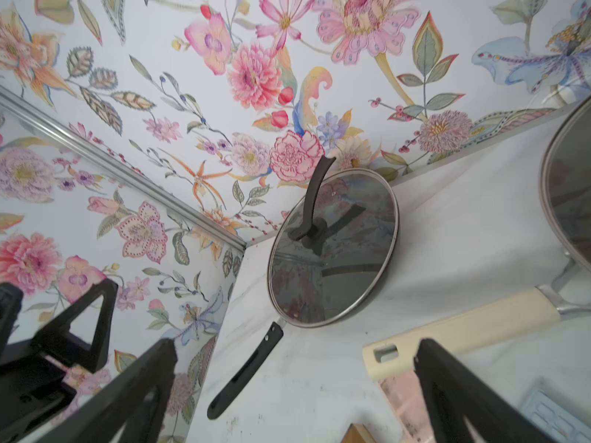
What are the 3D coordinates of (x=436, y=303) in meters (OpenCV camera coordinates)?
(0.207, 0.111, 0.367)

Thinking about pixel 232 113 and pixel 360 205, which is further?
pixel 232 113

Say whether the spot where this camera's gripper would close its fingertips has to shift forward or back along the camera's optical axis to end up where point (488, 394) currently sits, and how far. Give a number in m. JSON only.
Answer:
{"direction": "back", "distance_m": 0.029}

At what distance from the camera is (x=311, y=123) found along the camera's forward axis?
0.516 metres

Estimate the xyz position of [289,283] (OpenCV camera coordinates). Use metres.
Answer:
(-0.012, 0.113, 0.494)

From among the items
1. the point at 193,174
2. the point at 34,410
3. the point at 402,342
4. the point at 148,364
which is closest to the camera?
the point at 148,364

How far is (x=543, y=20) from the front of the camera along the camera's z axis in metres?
0.330

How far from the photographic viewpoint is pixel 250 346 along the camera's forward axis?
619mm

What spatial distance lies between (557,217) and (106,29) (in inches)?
28.09

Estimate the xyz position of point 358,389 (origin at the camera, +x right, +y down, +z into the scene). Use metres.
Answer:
(0.097, 0.240, 0.390)

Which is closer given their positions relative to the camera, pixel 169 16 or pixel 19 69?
pixel 169 16

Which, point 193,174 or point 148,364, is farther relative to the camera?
point 193,174

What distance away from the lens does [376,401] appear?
36.2cm

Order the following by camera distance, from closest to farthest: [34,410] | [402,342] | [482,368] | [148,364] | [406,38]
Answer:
[148,364], [34,410], [402,342], [482,368], [406,38]

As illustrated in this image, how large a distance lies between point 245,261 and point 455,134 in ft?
2.222

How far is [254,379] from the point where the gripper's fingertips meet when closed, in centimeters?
54.7

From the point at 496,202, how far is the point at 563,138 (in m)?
0.118

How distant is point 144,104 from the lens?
0.552 meters

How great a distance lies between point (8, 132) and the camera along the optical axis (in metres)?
0.598

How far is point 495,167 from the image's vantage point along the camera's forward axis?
40.0 cm

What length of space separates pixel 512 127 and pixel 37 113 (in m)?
1.069

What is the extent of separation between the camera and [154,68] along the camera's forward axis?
0.482 meters

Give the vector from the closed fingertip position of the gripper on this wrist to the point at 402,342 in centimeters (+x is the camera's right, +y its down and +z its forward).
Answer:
(10.7, 6.6, 15.7)

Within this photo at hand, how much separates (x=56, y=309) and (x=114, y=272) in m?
0.129

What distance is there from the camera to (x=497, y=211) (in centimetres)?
36.8

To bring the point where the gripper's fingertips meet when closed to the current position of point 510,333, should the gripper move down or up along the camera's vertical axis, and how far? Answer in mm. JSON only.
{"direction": "down", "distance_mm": 45}

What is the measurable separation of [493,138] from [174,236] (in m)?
0.846
